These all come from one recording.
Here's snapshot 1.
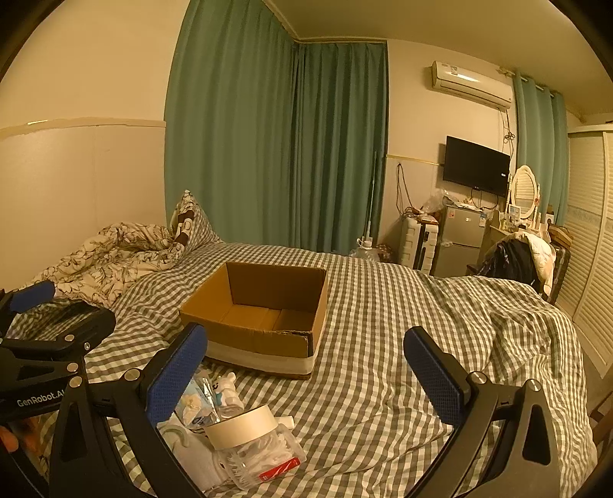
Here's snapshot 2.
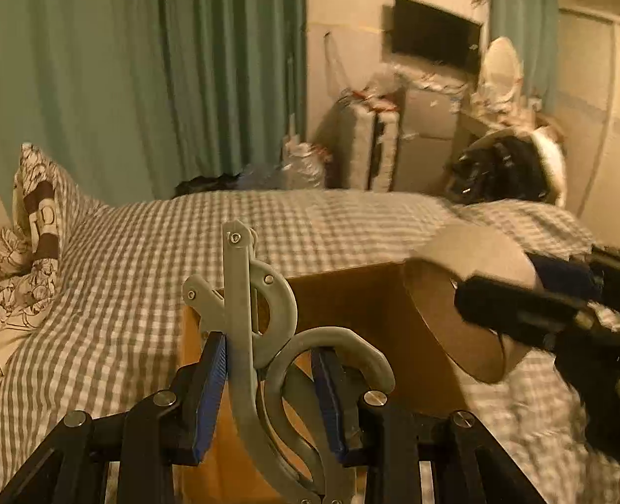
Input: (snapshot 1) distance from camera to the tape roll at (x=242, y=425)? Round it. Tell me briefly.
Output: 0.2 m or so.
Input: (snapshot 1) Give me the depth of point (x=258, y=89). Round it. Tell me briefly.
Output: Somewhere near 1.4 m.
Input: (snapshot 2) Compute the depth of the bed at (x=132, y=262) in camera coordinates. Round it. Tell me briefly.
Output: Its depth is about 0.4 m.
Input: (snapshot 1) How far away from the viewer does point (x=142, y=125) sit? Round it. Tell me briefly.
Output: The depth is 0.6 m.
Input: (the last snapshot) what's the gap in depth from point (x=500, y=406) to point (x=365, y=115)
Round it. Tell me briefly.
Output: That's about 1.3 m.
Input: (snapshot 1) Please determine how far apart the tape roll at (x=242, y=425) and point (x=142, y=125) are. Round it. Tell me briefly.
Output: Best guess: 1.0 m.
